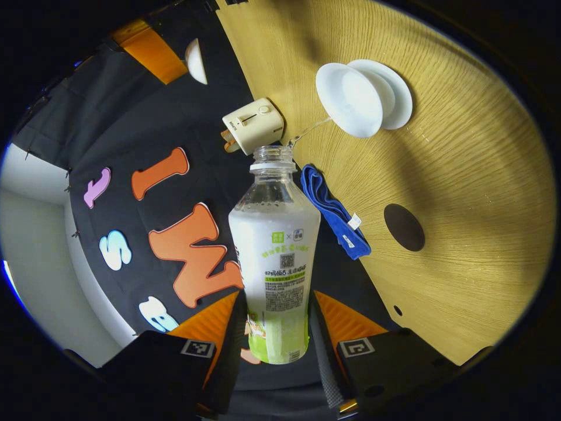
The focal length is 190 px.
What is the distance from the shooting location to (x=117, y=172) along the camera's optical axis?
542 mm

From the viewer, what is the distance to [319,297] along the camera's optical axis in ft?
0.39

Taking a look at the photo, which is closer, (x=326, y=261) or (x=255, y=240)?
(x=255, y=240)

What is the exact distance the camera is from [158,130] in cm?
53.6

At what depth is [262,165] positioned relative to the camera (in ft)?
0.33

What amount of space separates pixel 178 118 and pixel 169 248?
1.739 feet

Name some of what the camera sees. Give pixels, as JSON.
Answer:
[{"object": "open teacup", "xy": [350, 99]}, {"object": "water bottle", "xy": [276, 245]}, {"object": "dark coaster", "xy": [404, 228]}]

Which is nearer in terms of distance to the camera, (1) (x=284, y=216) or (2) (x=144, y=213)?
(1) (x=284, y=216)

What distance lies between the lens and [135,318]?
51.9cm

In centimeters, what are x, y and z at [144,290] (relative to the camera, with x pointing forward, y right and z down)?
(51.5, -52.0, 34.7)

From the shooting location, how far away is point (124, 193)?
1.867 ft

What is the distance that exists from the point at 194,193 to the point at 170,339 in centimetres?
58.3

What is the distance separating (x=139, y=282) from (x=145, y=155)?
56.8 cm

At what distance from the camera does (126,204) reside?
568mm

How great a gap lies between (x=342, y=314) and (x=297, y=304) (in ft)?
0.10

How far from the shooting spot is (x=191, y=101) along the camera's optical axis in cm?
52.1

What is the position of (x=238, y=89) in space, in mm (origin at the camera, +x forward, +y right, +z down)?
(552, -154, -516)

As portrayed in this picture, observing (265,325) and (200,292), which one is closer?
(265,325)
